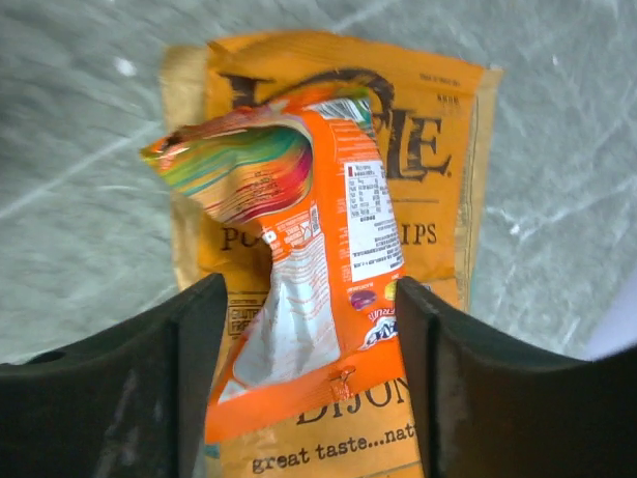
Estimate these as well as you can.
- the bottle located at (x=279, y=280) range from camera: no bottle in view
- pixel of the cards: cards not found
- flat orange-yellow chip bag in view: yes
